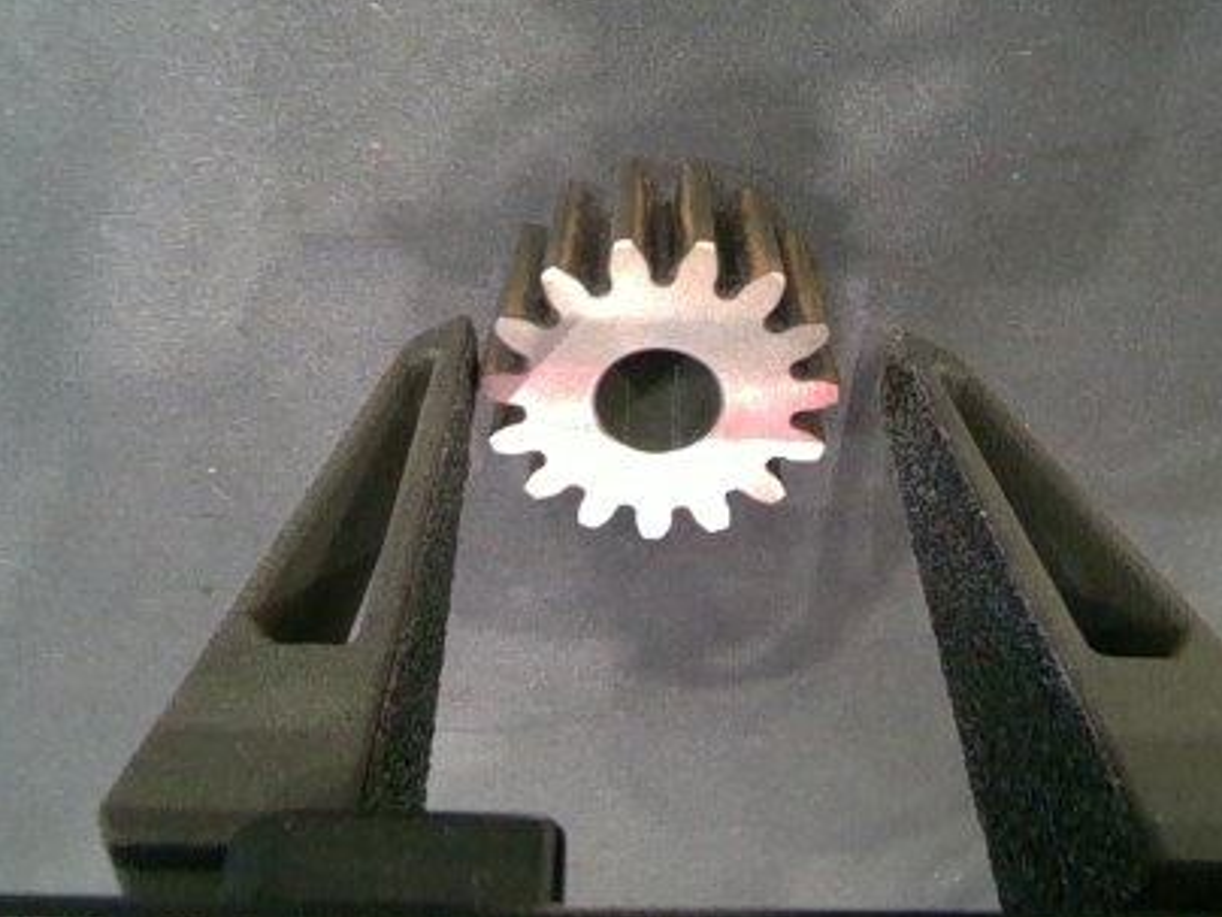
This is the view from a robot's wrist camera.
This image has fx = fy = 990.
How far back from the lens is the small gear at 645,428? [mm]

Roughly 120mm

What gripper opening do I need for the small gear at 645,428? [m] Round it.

Roughly 0.04m

